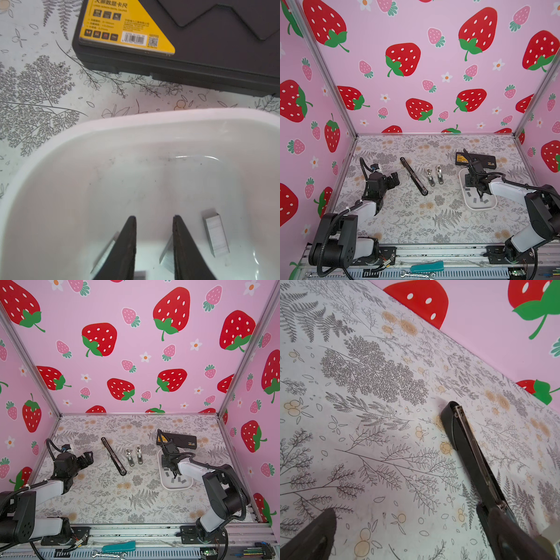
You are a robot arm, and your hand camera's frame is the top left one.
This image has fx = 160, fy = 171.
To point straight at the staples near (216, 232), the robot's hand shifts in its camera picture down.
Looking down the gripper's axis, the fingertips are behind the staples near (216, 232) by 0.017 meters.
